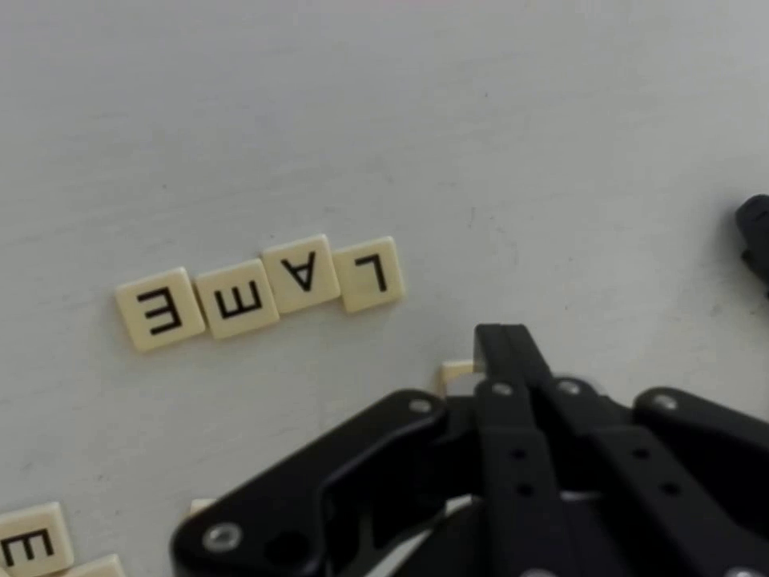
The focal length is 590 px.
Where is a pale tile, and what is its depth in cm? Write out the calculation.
Pixel: (368, 273)
Opposite edges: (361, 243), (377, 306)
Span in the image = √((377 − 361)² + (306 − 243)²) = 65 px
Real span ≈ 1.9 cm
Depth = focal length × real span ÷ span in the image = 590 × 1.9 ÷ 65 = 17.2 cm
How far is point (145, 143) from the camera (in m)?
0.15
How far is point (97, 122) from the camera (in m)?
0.15
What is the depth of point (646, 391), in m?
0.13
